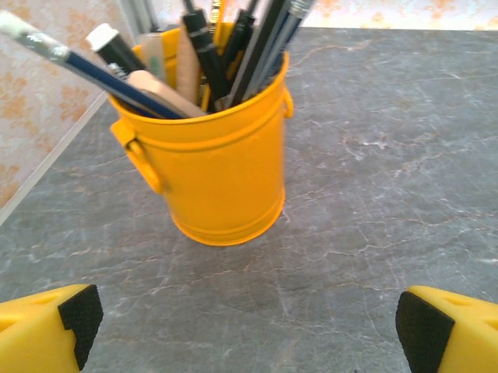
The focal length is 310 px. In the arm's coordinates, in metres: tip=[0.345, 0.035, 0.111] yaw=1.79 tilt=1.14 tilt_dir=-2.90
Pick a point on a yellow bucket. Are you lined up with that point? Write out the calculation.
Yellow bucket: at (215, 165)
Spot straight below the gripper: (261, 363)
Error right in the picture ≈ -0.018 m
Error up in the picture ≈ 0.076 m
Picture right, in the arm's axes = (cos(yaw), sin(yaw)) = (cos(1.79), sin(1.79)) = (-0.217, 0.976)
Picture up, in the arm's axes = (-sin(yaw), cos(yaw)) = (-0.976, -0.217)
Move = error right × picture right + error up × picture up = -0.018 × (-0.217, 0.976) + 0.076 × (-0.976, -0.217) = (-0.070, -0.034) m
Goal = tip + move = (0.345, 0.035) + (-0.070, -0.034) = (0.275, 0.001) m
Length of the move = √((-0.070)² + (-0.034)²) = 0.078 m
Lined up (within 0.02 m)? 0.078 ≥ 0.02, so no
